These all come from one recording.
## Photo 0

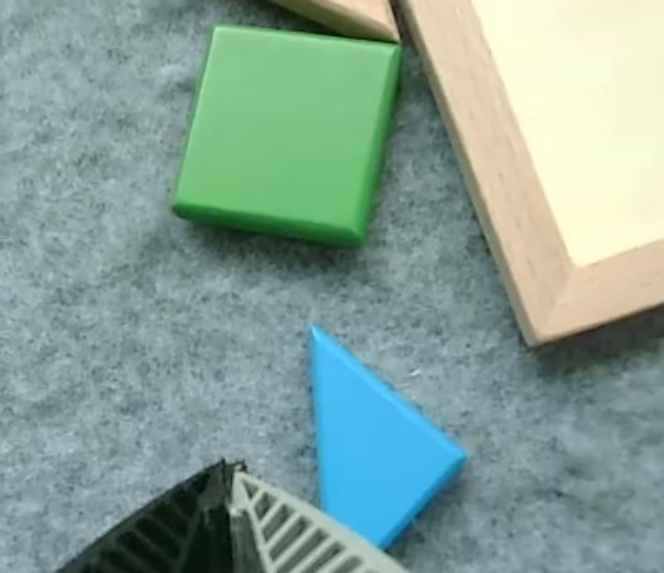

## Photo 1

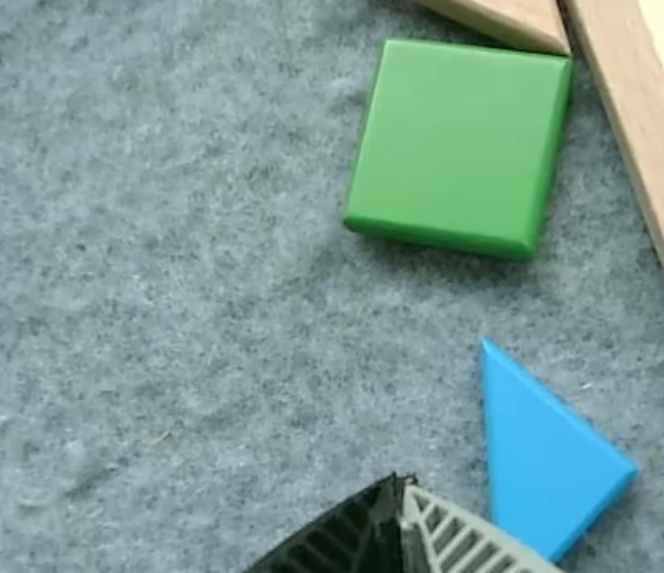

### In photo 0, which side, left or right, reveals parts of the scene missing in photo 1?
right

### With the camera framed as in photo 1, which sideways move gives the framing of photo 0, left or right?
right

